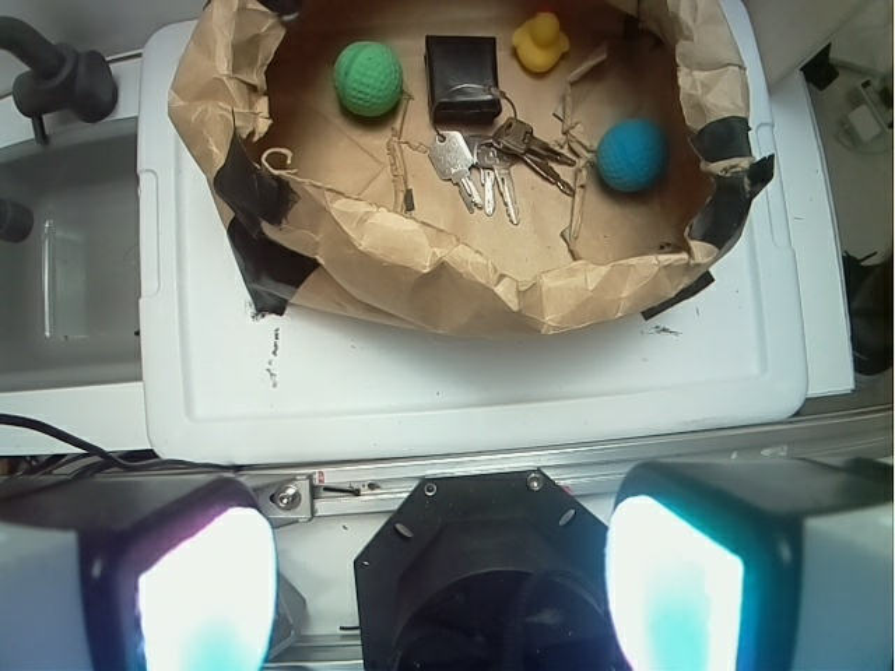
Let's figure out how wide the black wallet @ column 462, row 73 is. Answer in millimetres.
41 mm

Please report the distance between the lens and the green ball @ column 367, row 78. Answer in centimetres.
25.7 cm

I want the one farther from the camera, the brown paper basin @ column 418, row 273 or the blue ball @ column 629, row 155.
The blue ball

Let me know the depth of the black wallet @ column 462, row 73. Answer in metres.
0.267 m

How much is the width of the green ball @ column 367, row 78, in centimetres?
4.1 cm

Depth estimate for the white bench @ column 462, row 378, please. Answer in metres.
0.280 m

